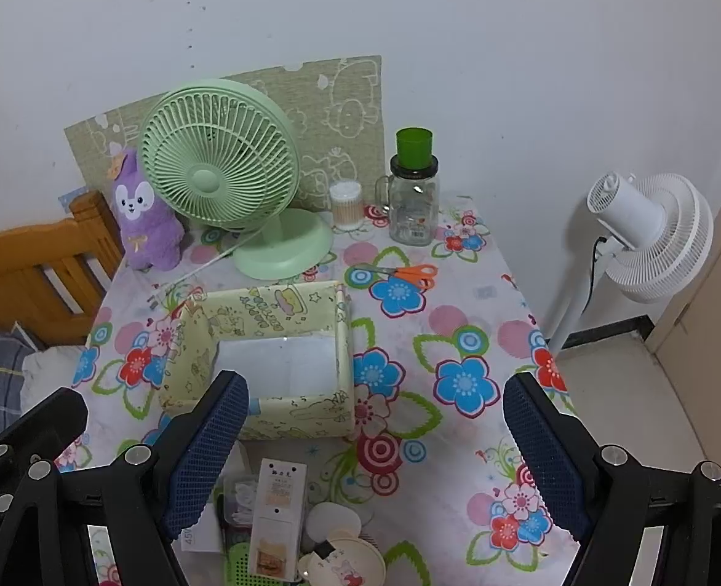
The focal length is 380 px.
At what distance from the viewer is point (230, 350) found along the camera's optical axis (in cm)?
49.1

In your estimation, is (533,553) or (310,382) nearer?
(533,553)

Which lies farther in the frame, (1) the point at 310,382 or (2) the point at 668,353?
(2) the point at 668,353

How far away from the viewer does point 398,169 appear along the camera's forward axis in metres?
0.531

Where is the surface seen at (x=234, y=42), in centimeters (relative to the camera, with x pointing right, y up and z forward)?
(-20.1, 38.6, 47.1)

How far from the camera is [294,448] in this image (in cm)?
40.1

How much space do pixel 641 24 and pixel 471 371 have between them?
74.8 centimetres

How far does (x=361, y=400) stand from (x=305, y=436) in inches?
3.22

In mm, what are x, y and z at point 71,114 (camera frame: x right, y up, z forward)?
(-538, 319, 487)

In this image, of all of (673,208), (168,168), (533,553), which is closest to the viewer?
(533,553)

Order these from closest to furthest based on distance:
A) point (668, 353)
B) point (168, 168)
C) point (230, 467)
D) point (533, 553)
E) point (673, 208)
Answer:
point (533, 553)
point (230, 467)
point (168, 168)
point (673, 208)
point (668, 353)

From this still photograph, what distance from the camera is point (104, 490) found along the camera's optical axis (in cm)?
6.0

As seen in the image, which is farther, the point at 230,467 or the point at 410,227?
the point at 410,227

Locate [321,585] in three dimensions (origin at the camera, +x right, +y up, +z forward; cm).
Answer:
(-4.0, -28.0, 28.2)

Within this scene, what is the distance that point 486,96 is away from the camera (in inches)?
22.76

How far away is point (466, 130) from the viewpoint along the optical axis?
626 millimetres

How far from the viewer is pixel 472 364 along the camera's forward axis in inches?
17.97

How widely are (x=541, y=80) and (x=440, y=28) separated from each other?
0.219 metres

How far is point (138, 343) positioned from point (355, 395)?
0.353 meters

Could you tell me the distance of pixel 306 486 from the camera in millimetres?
335

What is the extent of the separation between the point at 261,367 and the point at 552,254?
76.3 cm

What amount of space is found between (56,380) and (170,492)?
0.723 meters

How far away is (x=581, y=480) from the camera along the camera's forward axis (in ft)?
0.212
